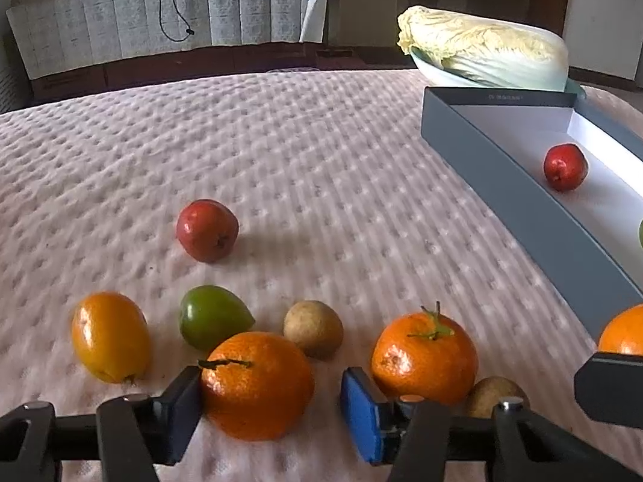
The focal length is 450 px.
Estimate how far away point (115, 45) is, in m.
1.488
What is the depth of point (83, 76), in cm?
155.4
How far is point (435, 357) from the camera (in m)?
0.147
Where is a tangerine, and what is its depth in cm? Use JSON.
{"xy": [257, 386], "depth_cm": 13.9}
